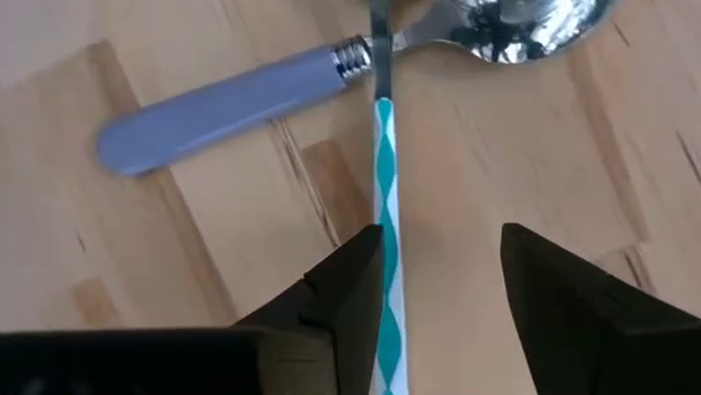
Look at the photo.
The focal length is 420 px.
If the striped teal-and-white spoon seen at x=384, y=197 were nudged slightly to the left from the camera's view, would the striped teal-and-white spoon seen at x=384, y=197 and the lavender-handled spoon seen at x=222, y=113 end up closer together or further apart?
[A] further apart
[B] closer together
[B]
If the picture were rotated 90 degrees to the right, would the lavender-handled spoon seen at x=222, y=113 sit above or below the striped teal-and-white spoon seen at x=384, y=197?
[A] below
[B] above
[B]
